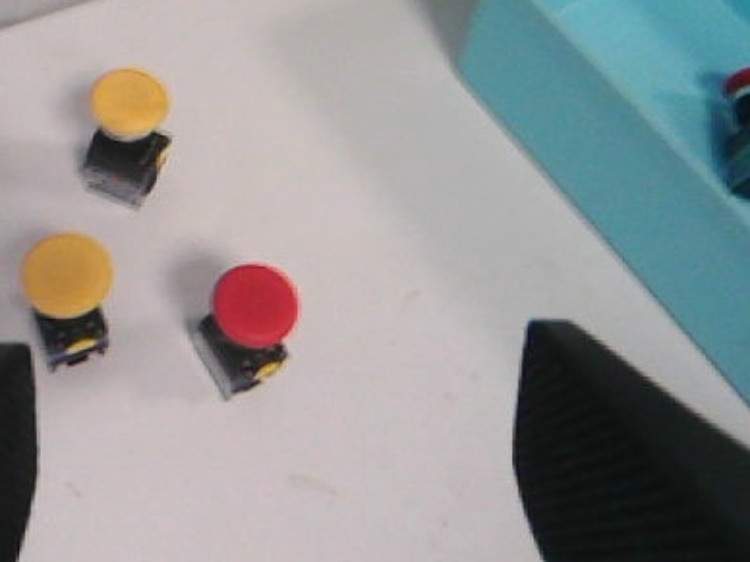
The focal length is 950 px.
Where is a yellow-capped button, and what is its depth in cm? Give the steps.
Location: (68, 269)
Edge pixels: (22, 275), (113, 275)
Size in pixels = 113 - 22 = 91 px
Physical size ≈ 3.7 cm
Depth = focal length · physical size / size in pixels = 950 · 3.7 / 91 = 38.6 cm
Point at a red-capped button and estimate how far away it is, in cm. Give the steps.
Location: (254, 296)
Edge pixels: (213, 306), (298, 306)
Size in pixels = 298 - 213 = 85 px
Physical size ≈ 3.7 cm
Depth = focal length · physical size / size in pixels = 950 · 3.7 / 85 = 41.4 cm
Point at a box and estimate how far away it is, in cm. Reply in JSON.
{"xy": [619, 12], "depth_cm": 65.0}
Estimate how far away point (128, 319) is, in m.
0.478
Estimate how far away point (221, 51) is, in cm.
57.9
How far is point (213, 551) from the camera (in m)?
0.428
